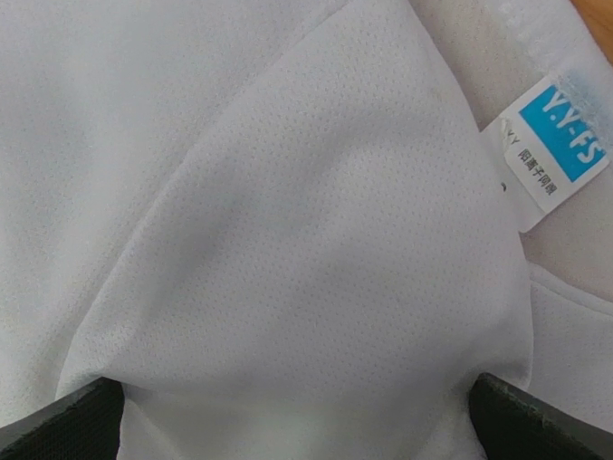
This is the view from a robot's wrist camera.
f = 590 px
**Question:** To approach the blue-and-white neck label seen at <541, 138> from its side facing away from the gripper, should you come in from the right or left, in the camera's view?
**Answer:** Right

**Question:** From which side should air be blown at the white cloth seen at <167, 201> to move it toward the photo's middle, left or right?
**Answer:** Left

